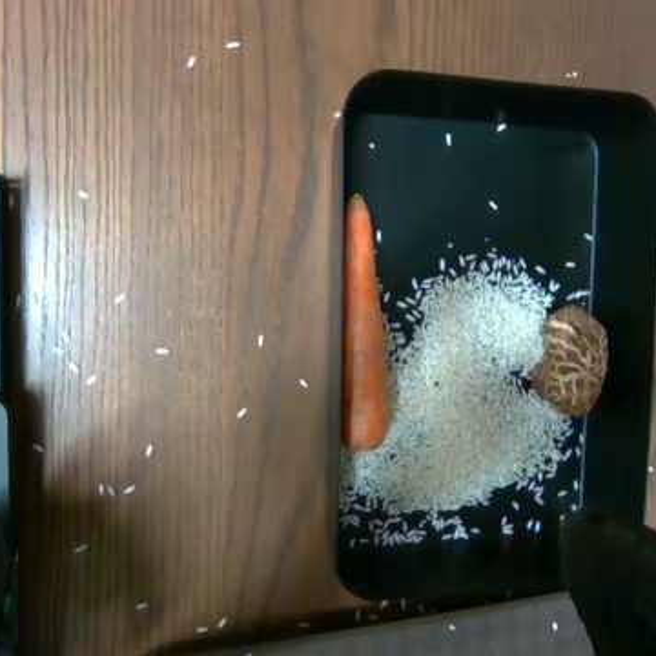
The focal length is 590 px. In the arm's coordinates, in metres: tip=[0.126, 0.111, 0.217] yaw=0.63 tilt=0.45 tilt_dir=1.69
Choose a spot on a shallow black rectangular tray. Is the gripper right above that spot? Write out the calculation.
Shallow black rectangular tray: pixel (554, 148)
Going straight down, the gripper lands at: (185, 362)
Gap right in the image ~ 0.215 m
Gap up in the image ~ 0.125 m
Image right, in the arm's axes = (cos(yaw), sin(yaw)) = (cos(0.63), sin(0.63)) = (0.808, 0.589)
Image up, in the arm's axes = (-sin(yaw), cos(yaw)) = (-0.589, 0.808)
Move = gap right * image right + gap up * image up = 0.215 * (0.808, 0.589) + 0.125 * (-0.589, 0.808) = (0.100, 0.228) m
Target = tip + move = (0.126, 0.111) + (0.100, 0.228) = (0.226, 0.339) m
Length of the move = sqrt(0.100**2 + 0.228**2) = 0.249 m
Lined up (within 0.02 m)? 0.249 >= 0.02, so no
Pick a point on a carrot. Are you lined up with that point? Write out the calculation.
Carrot: pixel (367, 390)
Going straight down, the gripper lands at: (185, 362)
Gap right in the image ~ 0.092 m
Gap up in the image ~ -0.013 m
Image right, in the arm's axes = (cos(yaw), sin(yaw)) = (cos(0.63), sin(0.63)) = (0.808, 0.589)
Image up, in the arm's axes = (-sin(yaw), cos(yaw)) = (-0.589, 0.808)
Move = gap right * image right + gap up * image up = 0.092 * (0.808, 0.589) + (-0.013) * (-0.589, 0.808) = (0.082, 0.044) m
Target = tip + move = (0.126, 0.111) + (0.082, 0.044) = (0.208, 0.155) m
Length of the move = sqrt(0.082**2 + 0.044**2) = 0.093 m
Lined up (within 0.02 m)? 0.093 >= 0.02, so no
